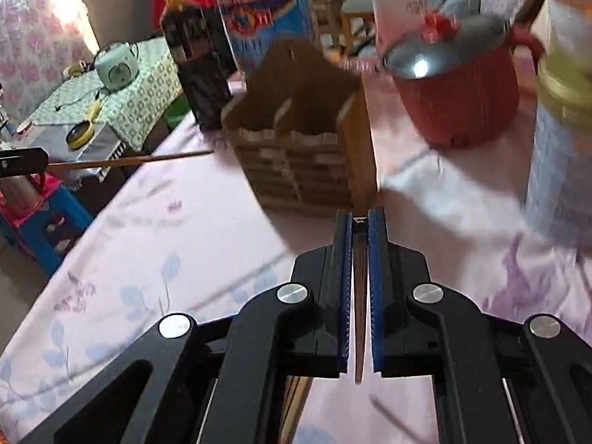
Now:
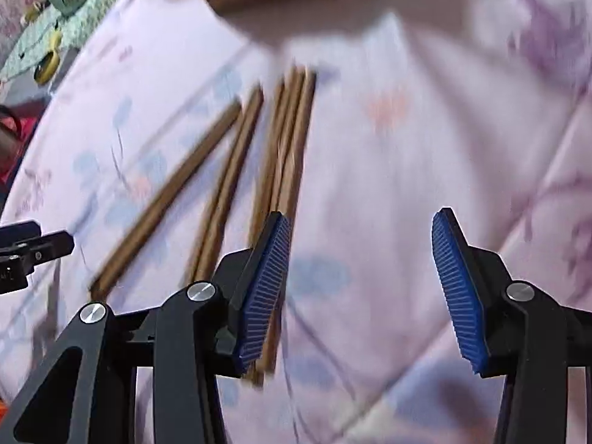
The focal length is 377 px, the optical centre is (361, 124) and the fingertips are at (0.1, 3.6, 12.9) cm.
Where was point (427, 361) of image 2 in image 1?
out of view
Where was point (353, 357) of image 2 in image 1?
out of view
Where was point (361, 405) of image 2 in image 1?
out of view
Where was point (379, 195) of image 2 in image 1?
[365, 401]
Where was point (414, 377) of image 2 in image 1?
out of view
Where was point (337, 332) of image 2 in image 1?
out of view
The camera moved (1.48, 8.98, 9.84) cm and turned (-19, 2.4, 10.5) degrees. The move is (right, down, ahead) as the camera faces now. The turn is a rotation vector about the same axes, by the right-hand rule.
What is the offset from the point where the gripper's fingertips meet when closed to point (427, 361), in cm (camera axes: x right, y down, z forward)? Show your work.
Match in image 1: out of view, so can't triangulate
Estimated depth: about 14.5 cm
Right of the camera: about 3.0 cm
Down from the camera: about 10.8 cm
Offset = (right, down, depth) - fingertips = (3.0, 10.8, 14.5) - (0.1, 3.6, 12.9) = (2.9, 7.2, 1.6) cm
Between the fingers? no
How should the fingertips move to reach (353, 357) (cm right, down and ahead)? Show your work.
Match in image 1: out of view, so can't triangulate
Estimated depth: about 15.4 cm
Right of the camera: about -0.4 cm
Down from the camera: about 11.1 cm
Offset = (right, down, depth) - fingertips = (-0.4, 11.1, 15.4) - (0.1, 3.6, 12.9) = (-0.5, 7.5, 2.5) cm
Between the fingers? no
